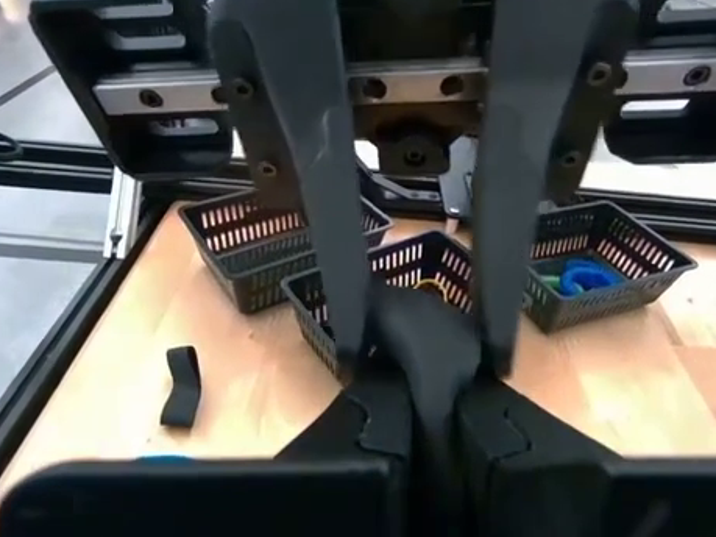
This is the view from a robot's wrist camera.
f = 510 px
Q: how far away is the point at (x=660, y=264) from the camera in this shot
Tell me briefly.
A: Roughly 456 mm.
Q: Give me the difference in range between the point at (x=164, y=227) and the point at (x=248, y=408), the first being farther. Tell me briefly.
A: About 164 mm.
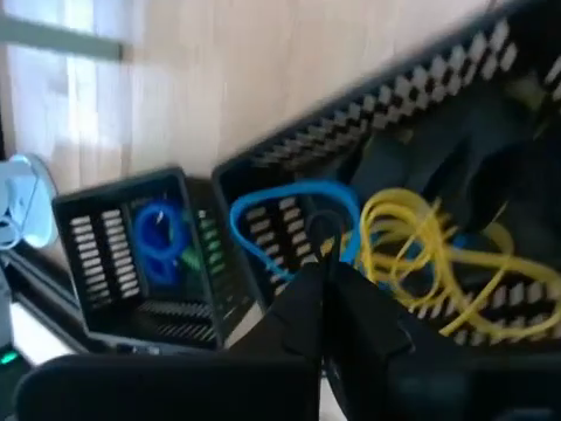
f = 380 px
Q: how far away is the point at (x=207, y=59) from the camera in this shot
Tell me briefly.
A: Roughly 248 mm.
Q: Give me the difference in range between the point at (x=20, y=248) and the point at (x=274, y=219), the first being farther. Tell me briefly.
A: About 241 mm.
